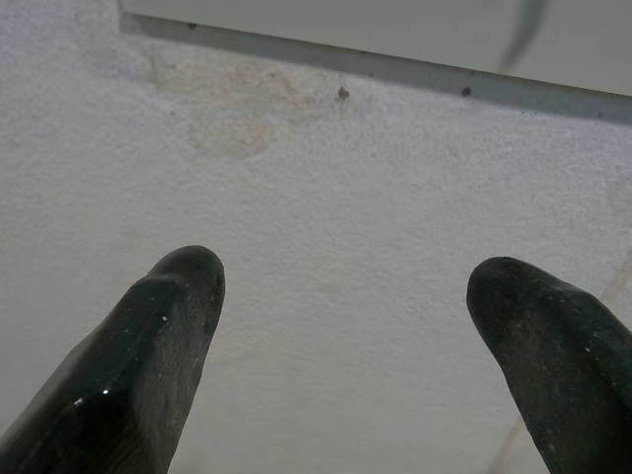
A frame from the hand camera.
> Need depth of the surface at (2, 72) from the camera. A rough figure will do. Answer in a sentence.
The camera is 0.17 metres from the surface at (2, 72).
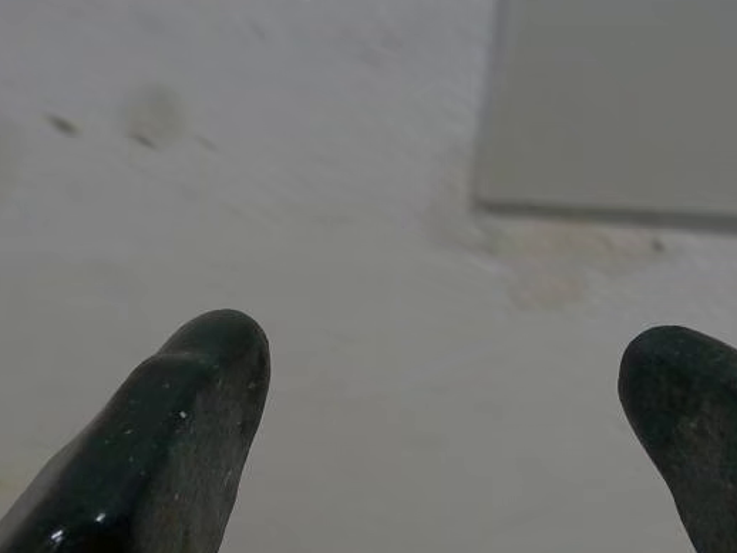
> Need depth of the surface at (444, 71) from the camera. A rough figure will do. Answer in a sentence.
The camera is 0.24 metres from the surface at (444, 71).
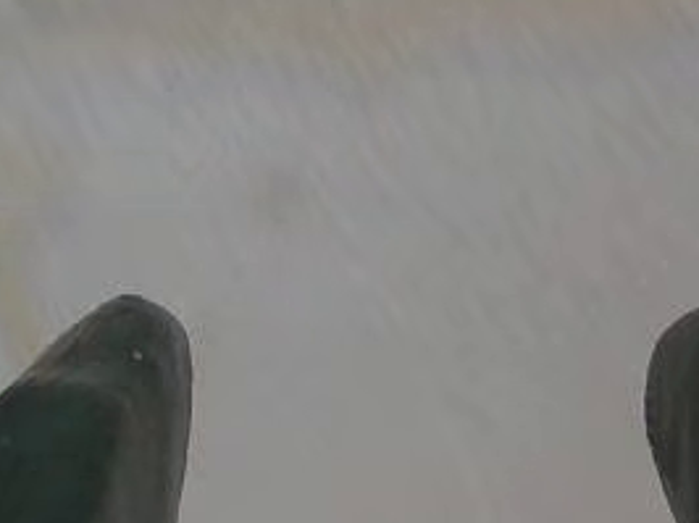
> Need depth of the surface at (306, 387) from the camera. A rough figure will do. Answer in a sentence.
The camera is 0.19 metres from the surface at (306, 387).
